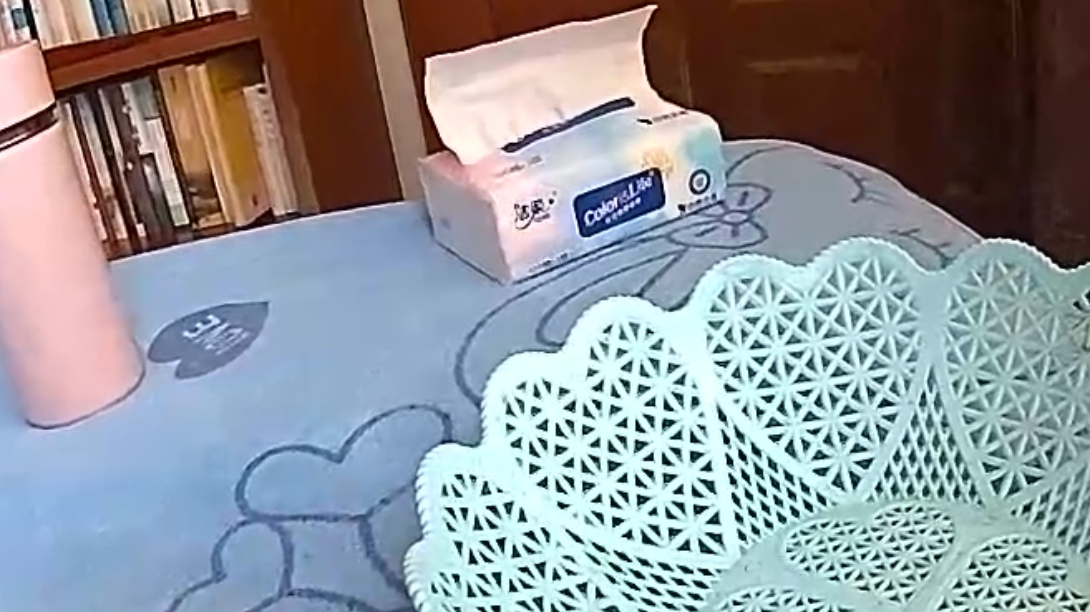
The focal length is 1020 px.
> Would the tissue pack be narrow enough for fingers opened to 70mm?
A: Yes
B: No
B
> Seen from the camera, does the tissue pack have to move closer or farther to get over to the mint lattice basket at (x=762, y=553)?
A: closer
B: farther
A
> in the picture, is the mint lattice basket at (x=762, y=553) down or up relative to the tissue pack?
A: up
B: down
B
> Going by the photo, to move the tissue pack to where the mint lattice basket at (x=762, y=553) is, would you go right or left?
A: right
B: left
A
